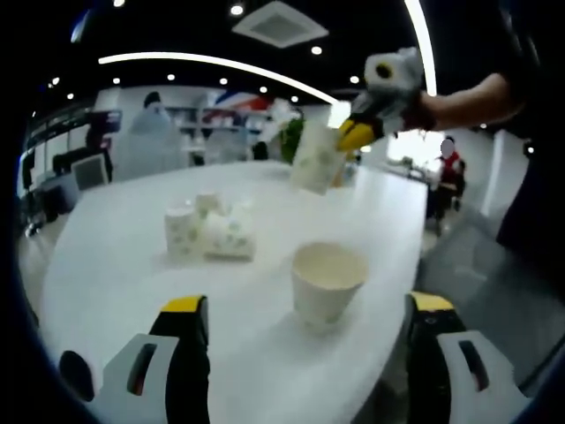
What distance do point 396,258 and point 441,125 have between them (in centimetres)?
26.9

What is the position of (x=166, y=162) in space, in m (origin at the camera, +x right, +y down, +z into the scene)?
(-0.808, -0.331, 0.891)

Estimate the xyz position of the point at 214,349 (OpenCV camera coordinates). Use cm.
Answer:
(-8.9, 13.7, 14.4)

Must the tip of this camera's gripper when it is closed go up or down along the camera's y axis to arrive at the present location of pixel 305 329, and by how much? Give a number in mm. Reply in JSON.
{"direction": "down", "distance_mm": 79}

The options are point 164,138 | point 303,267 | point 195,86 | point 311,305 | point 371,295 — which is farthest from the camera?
point 195,86

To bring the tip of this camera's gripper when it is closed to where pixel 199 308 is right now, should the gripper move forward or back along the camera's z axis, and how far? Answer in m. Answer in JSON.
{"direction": "back", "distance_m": 0.043}

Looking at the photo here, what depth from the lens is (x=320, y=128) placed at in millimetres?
205

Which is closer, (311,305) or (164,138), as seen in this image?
(311,305)

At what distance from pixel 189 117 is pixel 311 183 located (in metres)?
5.212

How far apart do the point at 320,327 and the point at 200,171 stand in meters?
0.995

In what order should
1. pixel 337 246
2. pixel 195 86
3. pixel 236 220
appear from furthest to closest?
pixel 195 86
pixel 236 220
pixel 337 246

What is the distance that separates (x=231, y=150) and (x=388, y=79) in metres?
2.832

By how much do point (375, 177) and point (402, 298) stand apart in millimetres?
1309

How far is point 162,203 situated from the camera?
46.3cm

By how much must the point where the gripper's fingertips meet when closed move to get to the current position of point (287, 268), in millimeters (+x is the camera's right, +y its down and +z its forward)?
(-18, 32, 167)

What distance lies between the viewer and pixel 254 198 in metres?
0.583

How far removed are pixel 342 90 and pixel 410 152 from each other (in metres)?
2.453

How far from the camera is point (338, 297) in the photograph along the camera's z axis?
146mm

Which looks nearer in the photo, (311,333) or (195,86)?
(311,333)

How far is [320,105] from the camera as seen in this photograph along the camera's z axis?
5063mm

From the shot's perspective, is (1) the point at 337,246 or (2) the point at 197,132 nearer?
(1) the point at 337,246

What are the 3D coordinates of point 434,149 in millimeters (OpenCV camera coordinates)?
(3198, -1594, 3425)

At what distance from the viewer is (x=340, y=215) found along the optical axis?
0.533 meters

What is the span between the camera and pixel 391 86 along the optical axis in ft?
0.623

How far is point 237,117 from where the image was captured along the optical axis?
4674 millimetres

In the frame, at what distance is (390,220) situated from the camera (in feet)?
1.783

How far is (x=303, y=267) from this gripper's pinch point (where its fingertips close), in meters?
0.054
